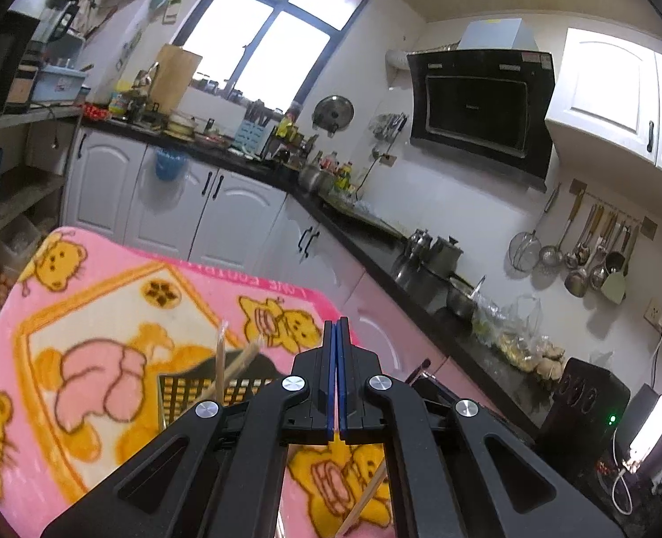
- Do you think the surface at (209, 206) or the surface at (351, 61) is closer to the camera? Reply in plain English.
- Looks like the surface at (209, 206).
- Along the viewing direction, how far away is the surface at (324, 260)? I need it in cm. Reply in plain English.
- Close to 105.0 centimetres.
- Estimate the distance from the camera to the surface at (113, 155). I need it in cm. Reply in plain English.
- Depth: 94.2 centimetres.
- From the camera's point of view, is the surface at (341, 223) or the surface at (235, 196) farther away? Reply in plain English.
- The surface at (235, 196) sits farther back.
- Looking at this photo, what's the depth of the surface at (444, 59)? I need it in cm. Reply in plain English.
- I'd estimate 97.0 centimetres.
